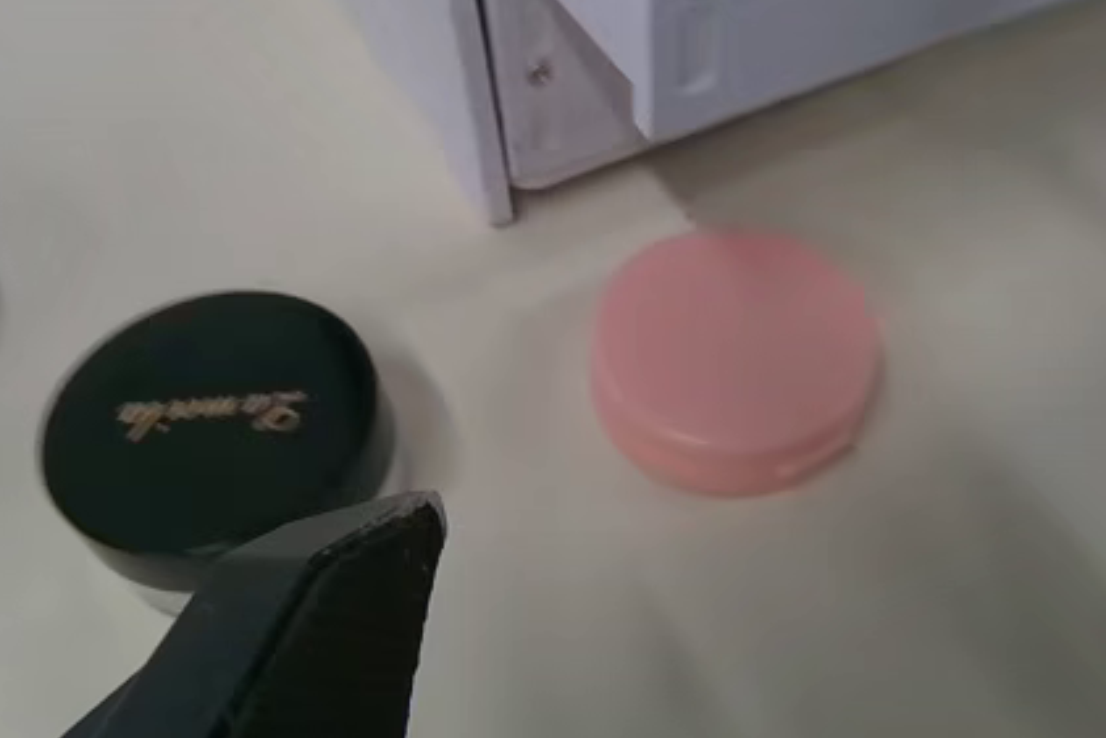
If objects are stored in an array ordered by image column, with index 0 at the left, which gets index 0: the pink compact seen at (739, 350) or the black compact seen at (227, 418)? -> the black compact
Which border of the image, right or left, is farther from the pink compact seen at (739, 350)? -> left
